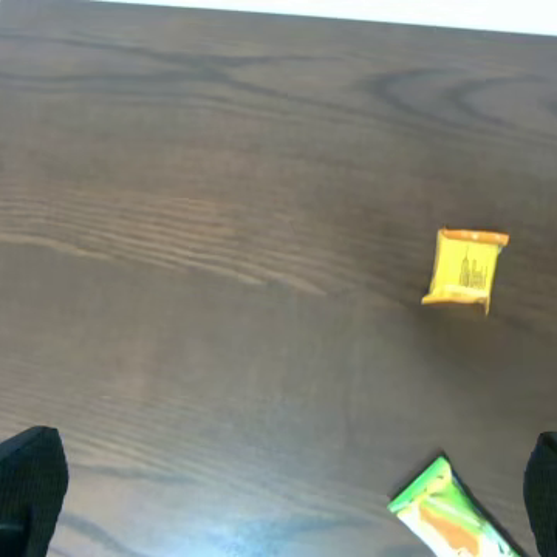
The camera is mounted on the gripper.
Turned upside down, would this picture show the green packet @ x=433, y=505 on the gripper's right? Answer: No.
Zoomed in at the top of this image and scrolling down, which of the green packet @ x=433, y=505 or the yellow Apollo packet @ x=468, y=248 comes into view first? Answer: The yellow Apollo packet.
